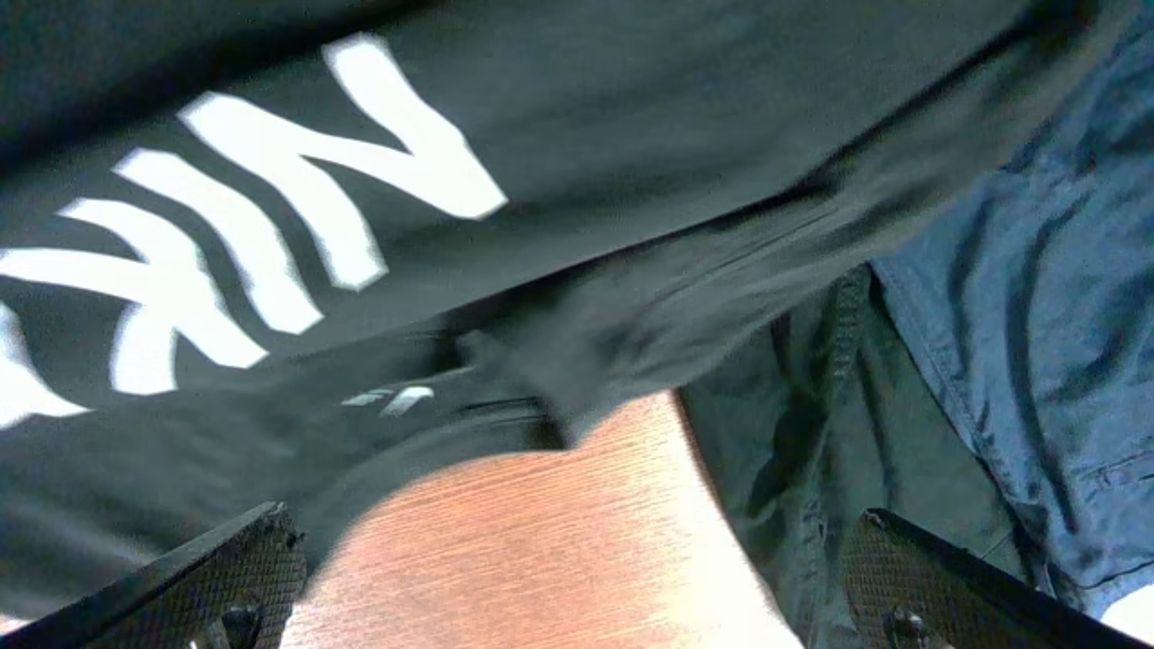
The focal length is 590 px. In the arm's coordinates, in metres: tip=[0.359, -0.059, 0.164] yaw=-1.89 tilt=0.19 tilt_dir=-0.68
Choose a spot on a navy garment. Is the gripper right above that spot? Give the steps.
Navy garment: pixel (1019, 285)
Where the gripper would land: (549, 325)
Error right in the picture ≈ 0.187 m
Error up in the picture ≈ 0.017 m
Picture right, in the arm's axes = (cos(yaw), sin(yaw)) = (cos(-1.89), sin(-1.89)) = (-0.314, -0.949)
Picture up, in the arm's axes = (-sin(yaw), cos(yaw)) = (0.949, -0.314)
Move = error right × picture right + error up × picture up = 0.187 × (-0.314, -0.949) + 0.017 × (0.949, -0.314) = (-0.043, -0.183) m
Goal = tip + move = (0.359, -0.059) + (-0.043, -0.183) = (0.316, -0.242) m
Length of the move = √((-0.043)² + (-0.183)²) = 0.188 m
Lined up (within 0.02 m)? 0.188 ≥ 0.02, so no
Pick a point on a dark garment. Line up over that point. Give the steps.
Dark garment: pixel (819, 424)
Where the gripper would land: (549, 325)
Error right in the picture ≈ 0.115 m
Error up in the picture ≈ -0.045 m
Picture right, in the arm's axes = (cos(yaw), sin(yaw)) = (cos(-1.89), sin(-1.89)) = (-0.314, -0.949)
Picture up, in the arm's axes = (-sin(yaw), cos(yaw)) = (0.949, -0.314)
Move = error right × picture right + error up × picture up = 0.115 × (-0.314, -0.949) + (-0.045) × (0.949, -0.314) = (-0.079, -0.095) m
Goal = tip + move = (0.359, -0.059) + (-0.079, -0.095) = (0.280, -0.154) m
Length of the move = √((-0.079)² + (-0.095)²) = 0.124 m
Lined up before moving (within 0.02 m)? 0.124 ≥ 0.02, so no
